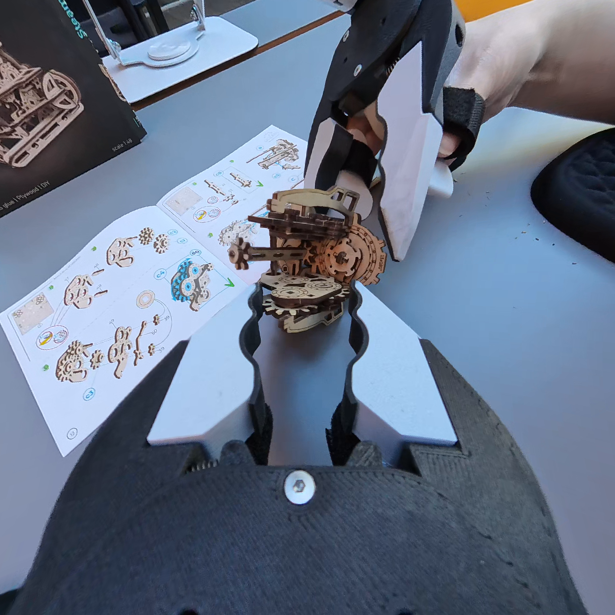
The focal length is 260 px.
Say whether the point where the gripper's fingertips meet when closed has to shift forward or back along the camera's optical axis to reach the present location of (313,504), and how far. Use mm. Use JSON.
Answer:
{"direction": "back", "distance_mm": 105}

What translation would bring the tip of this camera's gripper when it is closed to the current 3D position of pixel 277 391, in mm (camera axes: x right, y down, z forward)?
(-18, 67, 8)

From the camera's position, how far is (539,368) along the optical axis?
152 millimetres

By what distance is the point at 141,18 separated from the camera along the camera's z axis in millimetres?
982

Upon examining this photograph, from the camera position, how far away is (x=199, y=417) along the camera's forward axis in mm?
67

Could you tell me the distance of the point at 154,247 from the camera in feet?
0.711

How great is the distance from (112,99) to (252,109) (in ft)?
0.459

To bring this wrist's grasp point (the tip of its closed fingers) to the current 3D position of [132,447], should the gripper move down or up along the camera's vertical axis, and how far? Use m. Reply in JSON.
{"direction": "down", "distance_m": 0.047}

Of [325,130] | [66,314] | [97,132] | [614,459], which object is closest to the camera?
[614,459]

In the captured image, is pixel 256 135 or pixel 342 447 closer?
pixel 342 447

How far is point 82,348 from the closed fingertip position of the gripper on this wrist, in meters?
0.172

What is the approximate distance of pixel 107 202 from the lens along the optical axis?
0.837 feet

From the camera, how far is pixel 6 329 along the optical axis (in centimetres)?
20.0

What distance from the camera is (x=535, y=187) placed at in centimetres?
20.7

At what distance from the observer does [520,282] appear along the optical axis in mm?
177

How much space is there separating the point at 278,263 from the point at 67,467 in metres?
0.174

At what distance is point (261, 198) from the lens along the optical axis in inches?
9.33

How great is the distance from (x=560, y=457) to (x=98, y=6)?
5.046 ft

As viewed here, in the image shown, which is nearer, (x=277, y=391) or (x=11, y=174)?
(x=277, y=391)

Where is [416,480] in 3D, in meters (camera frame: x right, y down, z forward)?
(0.022, 0.034, 0.051)

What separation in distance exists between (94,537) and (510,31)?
0.922ft

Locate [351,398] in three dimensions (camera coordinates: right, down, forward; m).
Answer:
(0.012, 0.025, 0.072)

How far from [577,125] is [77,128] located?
47.5 centimetres

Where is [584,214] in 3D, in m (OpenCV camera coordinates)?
(0.191, -0.065, 0.178)

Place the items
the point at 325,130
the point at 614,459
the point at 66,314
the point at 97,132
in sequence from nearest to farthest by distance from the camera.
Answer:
1. the point at 614,459
2. the point at 325,130
3. the point at 66,314
4. the point at 97,132

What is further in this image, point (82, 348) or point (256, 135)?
point (256, 135)
